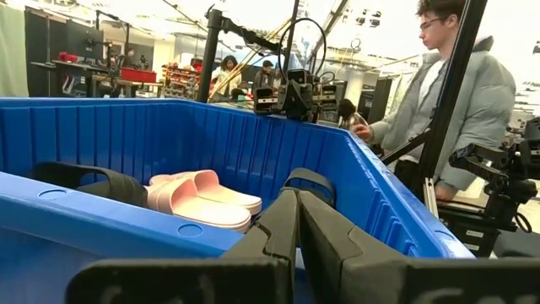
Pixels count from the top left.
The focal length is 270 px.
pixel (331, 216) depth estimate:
8 cm
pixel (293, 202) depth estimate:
9 cm
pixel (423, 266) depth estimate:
3 cm
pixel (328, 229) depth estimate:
7 cm
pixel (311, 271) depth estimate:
8 cm
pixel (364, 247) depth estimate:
6 cm
